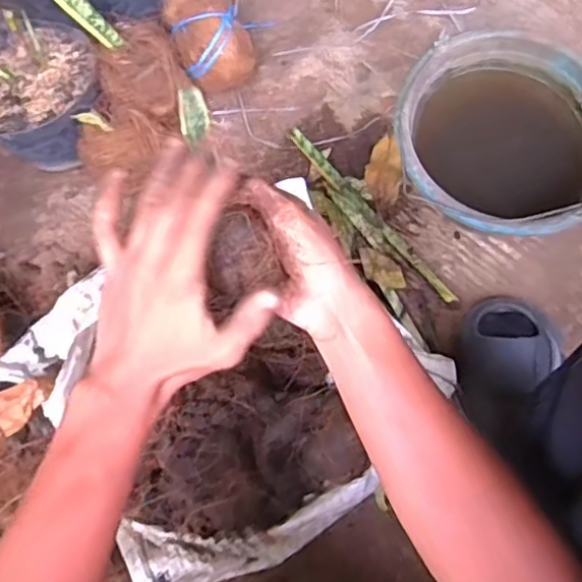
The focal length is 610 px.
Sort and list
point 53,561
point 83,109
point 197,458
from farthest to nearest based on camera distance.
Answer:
point 83,109 → point 197,458 → point 53,561

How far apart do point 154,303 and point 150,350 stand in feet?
0.097

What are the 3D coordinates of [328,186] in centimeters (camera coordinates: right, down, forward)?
(5.0, -13.6, 76.5)

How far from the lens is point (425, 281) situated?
73.7 centimetres

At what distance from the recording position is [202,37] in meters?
0.765

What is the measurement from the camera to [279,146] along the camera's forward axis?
81.7cm

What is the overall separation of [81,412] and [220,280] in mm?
110

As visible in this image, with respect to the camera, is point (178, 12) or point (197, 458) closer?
point (197, 458)

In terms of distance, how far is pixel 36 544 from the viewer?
0.354 metres

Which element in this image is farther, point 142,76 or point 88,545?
point 142,76

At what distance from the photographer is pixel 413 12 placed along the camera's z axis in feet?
2.724

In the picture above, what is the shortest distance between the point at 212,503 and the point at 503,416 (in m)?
0.324

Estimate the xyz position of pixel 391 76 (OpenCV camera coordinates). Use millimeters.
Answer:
(142, -304, 812)

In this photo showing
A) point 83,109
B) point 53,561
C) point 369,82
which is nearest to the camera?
point 53,561

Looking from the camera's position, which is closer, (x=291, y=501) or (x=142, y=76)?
(x=291, y=501)

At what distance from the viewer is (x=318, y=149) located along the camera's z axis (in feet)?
2.607

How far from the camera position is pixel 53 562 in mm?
350

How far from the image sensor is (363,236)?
745 mm

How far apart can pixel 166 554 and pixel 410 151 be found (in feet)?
1.584

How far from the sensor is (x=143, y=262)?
0.391 m

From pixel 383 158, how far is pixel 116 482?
0.525m

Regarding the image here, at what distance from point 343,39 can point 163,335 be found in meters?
0.610

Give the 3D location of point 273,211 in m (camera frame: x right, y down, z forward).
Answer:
(-0.010, -0.058, 0.426)
